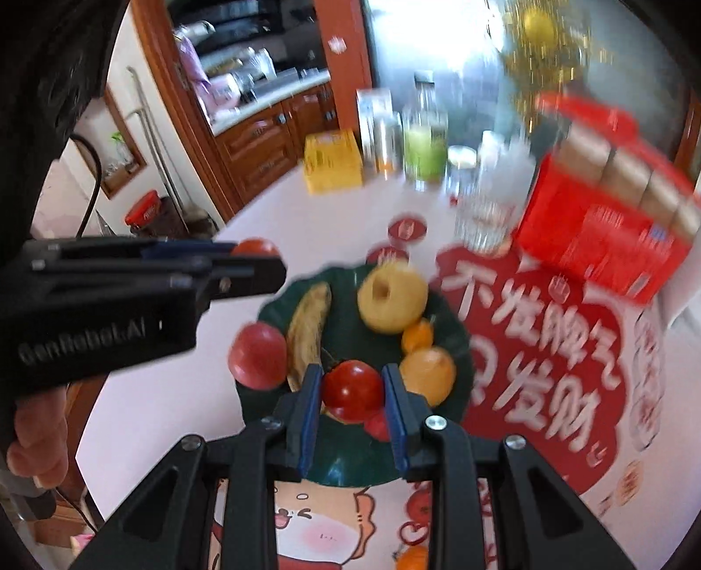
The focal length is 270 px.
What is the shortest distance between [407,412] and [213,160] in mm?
1213

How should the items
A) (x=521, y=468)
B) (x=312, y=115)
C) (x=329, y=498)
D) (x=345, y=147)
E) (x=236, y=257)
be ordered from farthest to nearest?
(x=312, y=115) > (x=345, y=147) > (x=329, y=498) > (x=236, y=257) > (x=521, y=468)

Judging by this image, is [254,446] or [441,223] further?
[441,223]

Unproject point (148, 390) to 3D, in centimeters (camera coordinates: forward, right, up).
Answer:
(28.2, -29.1, -14.4)

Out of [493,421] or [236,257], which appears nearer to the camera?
[236,257]

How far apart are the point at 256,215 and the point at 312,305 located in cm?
26.8

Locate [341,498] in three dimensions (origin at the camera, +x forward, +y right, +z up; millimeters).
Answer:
(193, -9, -198)

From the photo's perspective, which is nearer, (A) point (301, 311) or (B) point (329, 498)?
(B) point (329, 498)

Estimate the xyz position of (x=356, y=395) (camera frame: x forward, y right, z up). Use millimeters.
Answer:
(98, 2, -43)

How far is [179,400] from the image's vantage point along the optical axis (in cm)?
27.0

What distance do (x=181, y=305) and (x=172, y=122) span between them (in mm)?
1180

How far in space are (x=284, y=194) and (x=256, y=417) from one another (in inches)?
15.74

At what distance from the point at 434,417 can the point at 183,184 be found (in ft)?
5.076

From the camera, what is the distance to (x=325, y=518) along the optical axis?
182 mm

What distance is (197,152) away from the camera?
888mm

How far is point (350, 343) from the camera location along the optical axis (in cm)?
28.2

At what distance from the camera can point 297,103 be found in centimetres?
127.3

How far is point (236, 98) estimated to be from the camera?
986 mm

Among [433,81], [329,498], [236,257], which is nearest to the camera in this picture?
[236,257]

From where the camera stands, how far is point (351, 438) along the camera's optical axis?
223 mm

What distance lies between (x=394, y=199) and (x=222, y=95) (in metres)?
1.115

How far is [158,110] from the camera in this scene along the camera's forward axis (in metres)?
0.763

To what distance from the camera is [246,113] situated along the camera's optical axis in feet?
3.370
